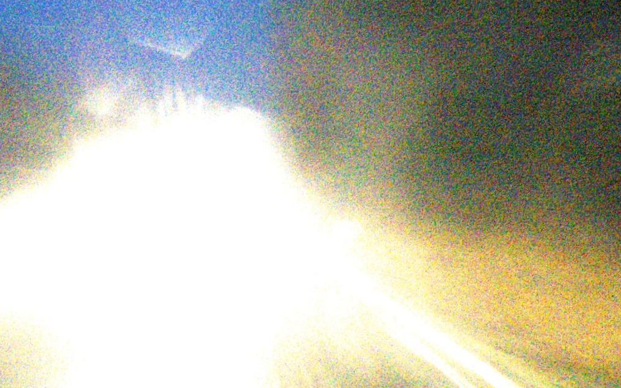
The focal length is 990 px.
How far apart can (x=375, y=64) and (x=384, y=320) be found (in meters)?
25.8

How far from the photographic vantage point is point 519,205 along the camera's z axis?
23.5 meters

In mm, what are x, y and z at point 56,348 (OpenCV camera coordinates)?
(-2986, 1727, 11535)

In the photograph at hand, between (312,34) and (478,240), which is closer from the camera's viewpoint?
(478,240)

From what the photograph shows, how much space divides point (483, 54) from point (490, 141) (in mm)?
2420

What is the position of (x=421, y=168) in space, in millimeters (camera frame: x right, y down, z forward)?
(4426, -977, 39878)

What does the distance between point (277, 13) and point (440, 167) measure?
11348mm

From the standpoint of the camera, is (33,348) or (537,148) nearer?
(33,348)

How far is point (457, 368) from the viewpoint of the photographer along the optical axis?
1001cm

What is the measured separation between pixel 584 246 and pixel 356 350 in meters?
5.25

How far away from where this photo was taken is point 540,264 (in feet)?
53.0

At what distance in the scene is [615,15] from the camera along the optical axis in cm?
1929

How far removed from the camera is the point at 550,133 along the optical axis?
2103cm

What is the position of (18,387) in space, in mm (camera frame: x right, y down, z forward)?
(-2642, 1670, 8879)

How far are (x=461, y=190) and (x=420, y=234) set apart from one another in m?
1.87

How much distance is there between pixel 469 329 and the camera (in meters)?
13.6

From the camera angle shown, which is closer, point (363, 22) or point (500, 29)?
point (500, 29)

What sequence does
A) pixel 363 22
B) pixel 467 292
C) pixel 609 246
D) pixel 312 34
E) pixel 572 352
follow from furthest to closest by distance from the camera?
pixel 312 34 > pixel 363 22 > pixel 467 292 > pixel 609 246 > pixel 572 352

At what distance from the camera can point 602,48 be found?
20.2 metres

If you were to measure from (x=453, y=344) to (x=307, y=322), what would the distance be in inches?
127

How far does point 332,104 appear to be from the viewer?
2211 inches

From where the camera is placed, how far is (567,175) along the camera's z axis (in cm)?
2033

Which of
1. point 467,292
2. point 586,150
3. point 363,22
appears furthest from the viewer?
point 363,22
